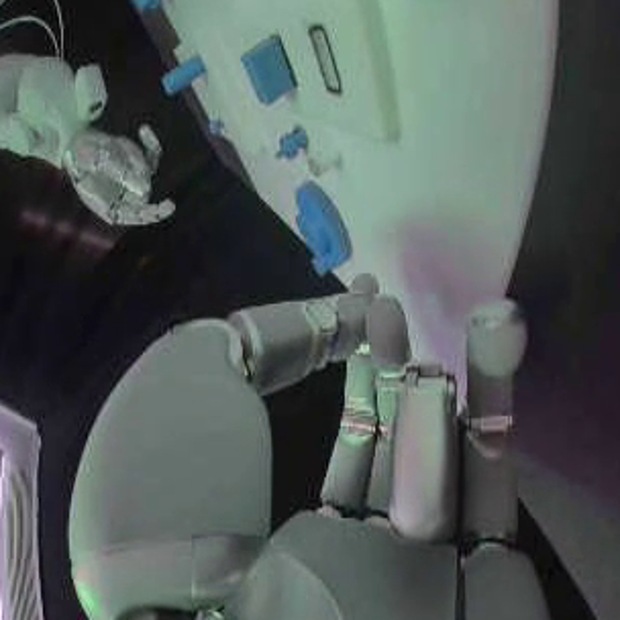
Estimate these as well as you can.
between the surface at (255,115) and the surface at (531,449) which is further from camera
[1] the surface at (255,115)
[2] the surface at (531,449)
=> 1
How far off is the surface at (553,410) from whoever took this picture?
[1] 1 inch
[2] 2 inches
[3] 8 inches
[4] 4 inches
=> 4
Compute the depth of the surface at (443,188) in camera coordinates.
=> 4 inches
